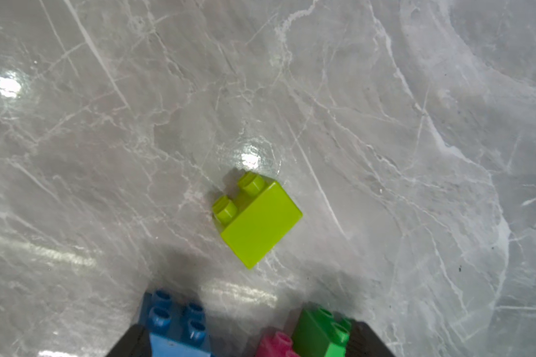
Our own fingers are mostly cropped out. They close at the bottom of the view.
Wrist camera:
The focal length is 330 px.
How far are you from the lime brick at (258, 221)? Measure from the fingertips.
roughly 4.7 cm
My hand camera: how far up or down to the green brick at (325, 349) from my aim?
down by 5.1 cm
If the hand keeps moving straight where it points, how far until the fingertips are level with the green brick at (325, 349)?
roughly 3.2 cm
Would moving the gripper 7 cm in its pointing direction leave it still before the dark blue brick at (179, 323)?
no
quick check: the dark blue brick at (179, 323) left or right of the tool tip
left
How far left/right must the TCP travel to sit in line with the green brick at (325, 349)?
right by 3.3 cm
